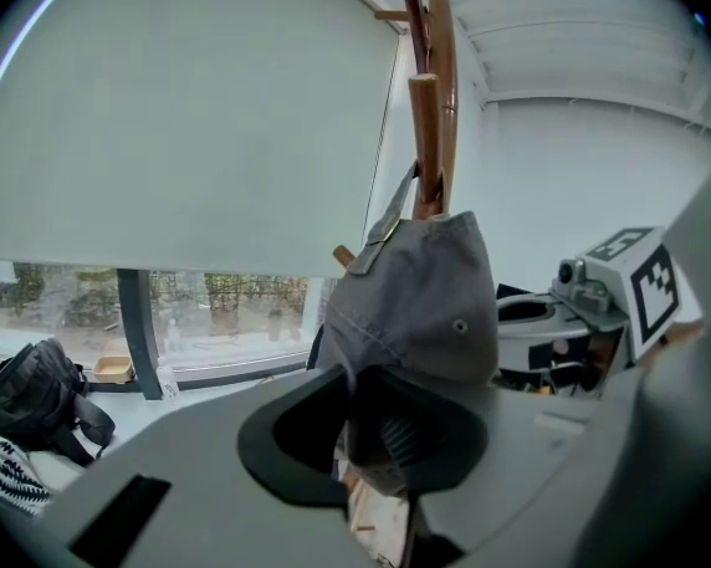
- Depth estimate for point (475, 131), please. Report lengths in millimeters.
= 1134
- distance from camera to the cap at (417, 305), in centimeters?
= 10.2
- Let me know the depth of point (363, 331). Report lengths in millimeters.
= 106
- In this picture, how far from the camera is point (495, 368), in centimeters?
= 8.8
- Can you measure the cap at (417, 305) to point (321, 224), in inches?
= 27.9
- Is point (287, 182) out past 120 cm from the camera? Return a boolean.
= false
